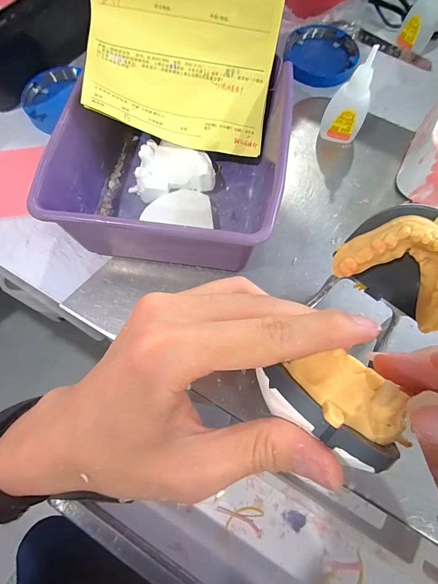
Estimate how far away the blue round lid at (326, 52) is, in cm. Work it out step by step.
Edges: (283, 56), (359, 56)
Actual size: about 8.2 cm
Size in the image = 359 - 283 = 76 px
Focal length: about 320 px
Distance = focal length * actual size / size in the image = 320 * 8.2 / 76 = 34.5 cm
